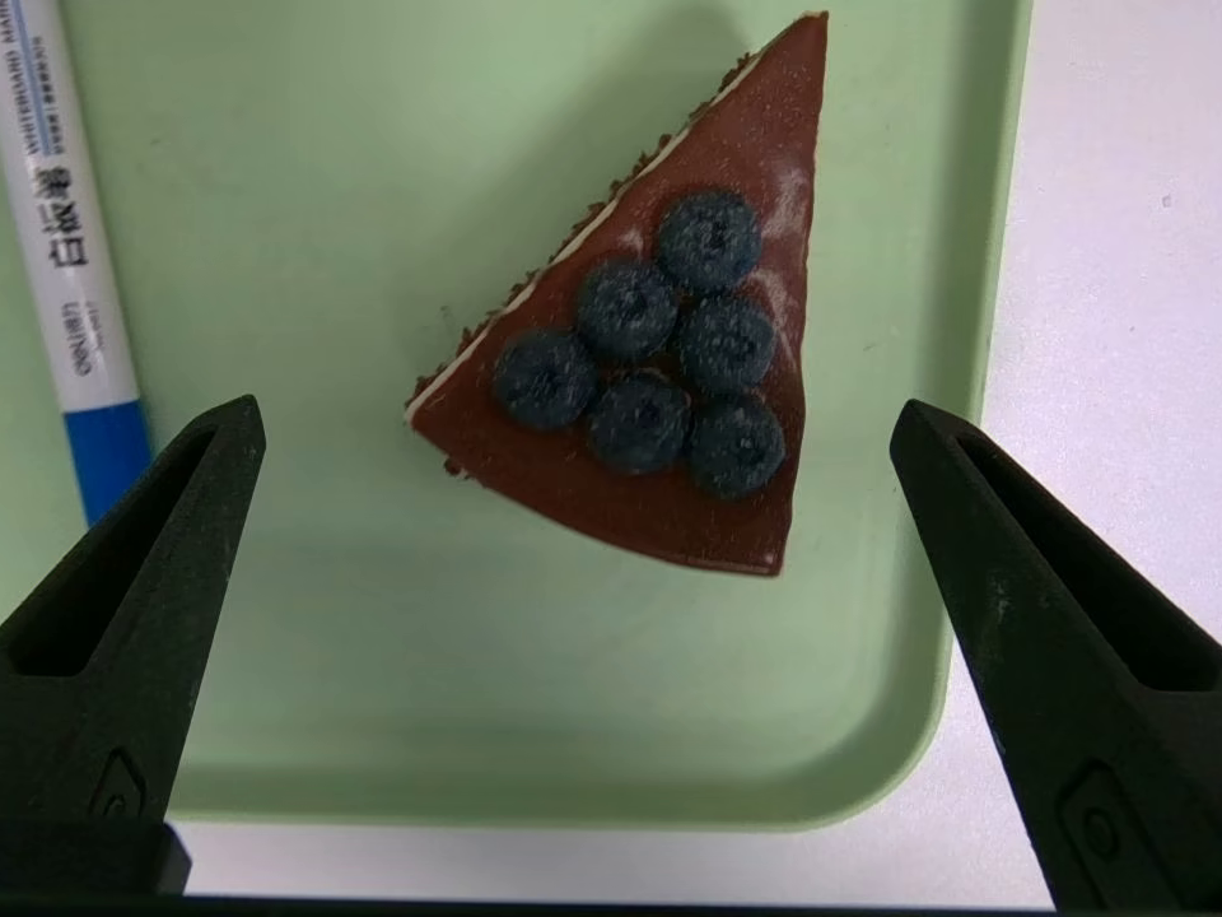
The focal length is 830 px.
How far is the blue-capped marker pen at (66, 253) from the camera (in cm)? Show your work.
True size ≈ 1.5 cm
Edge pixels: (26, 263), (106, 244)
Apparent size = √((106 - 26)² + (263 - 244)²) = 82 px
Depth = focal length × true size / apparent size = 830 × 1.5 / 82 = 15.2 cm
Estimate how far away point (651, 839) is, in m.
0.20
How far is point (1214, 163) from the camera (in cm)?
16.9
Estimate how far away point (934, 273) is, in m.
0.17
